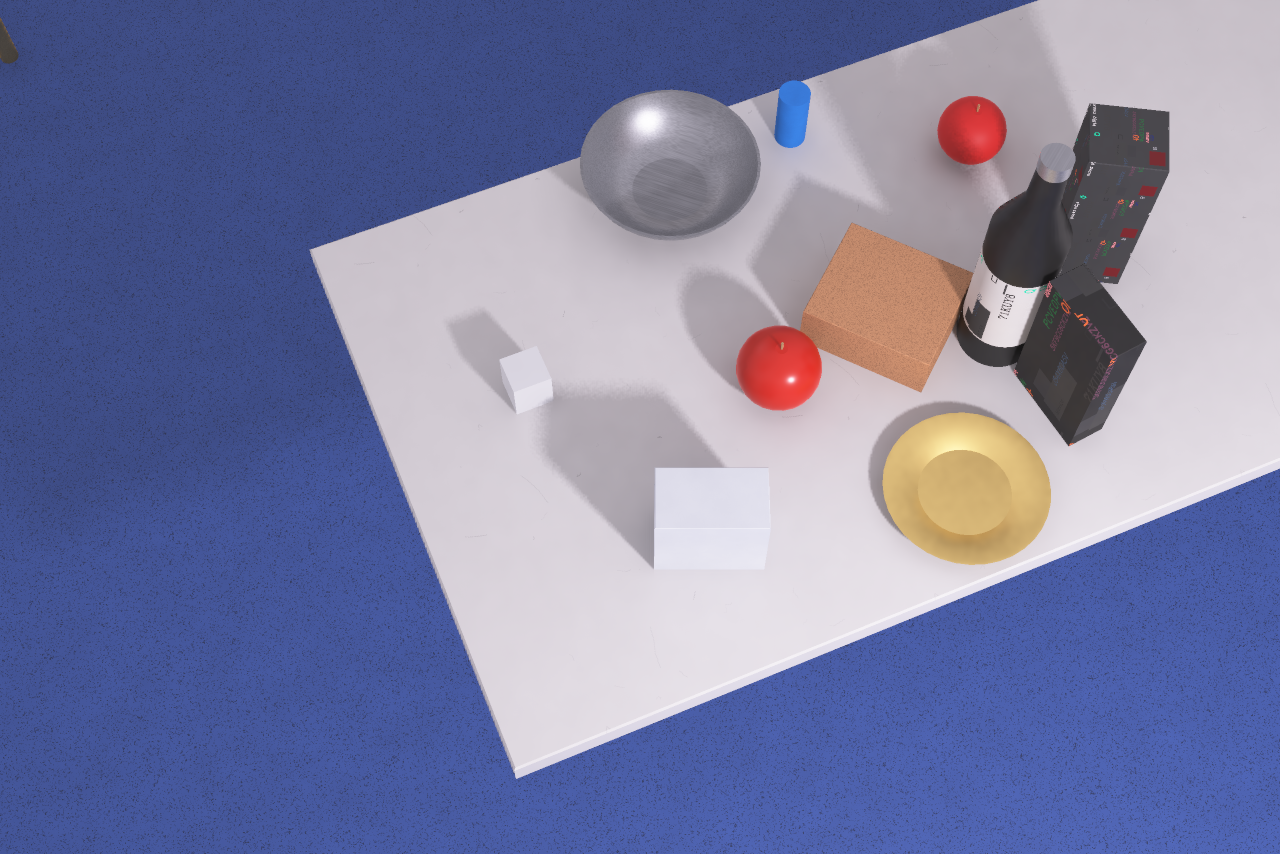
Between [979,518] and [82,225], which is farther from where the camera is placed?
[82,225]

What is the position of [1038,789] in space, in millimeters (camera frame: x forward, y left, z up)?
(2203, -507, -461)

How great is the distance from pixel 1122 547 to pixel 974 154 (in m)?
0.78

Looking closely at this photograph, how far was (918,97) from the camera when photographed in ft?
6.17

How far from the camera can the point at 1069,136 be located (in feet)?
6.09

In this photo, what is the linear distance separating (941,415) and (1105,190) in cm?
26.2

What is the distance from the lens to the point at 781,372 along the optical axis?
1645 millimetres

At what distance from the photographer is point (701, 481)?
1.56m

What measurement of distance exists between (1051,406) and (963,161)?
29.6cm

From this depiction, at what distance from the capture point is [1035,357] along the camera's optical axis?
1.67 m

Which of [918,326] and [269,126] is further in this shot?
[269,126]

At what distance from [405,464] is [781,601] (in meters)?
0.39

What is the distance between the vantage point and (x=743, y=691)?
2263mm

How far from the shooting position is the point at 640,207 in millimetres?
1811

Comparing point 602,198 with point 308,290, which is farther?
point 308,290

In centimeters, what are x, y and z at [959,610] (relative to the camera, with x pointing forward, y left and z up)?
(231.3, -42.6, -24.5)

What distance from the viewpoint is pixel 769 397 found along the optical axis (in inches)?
65.25
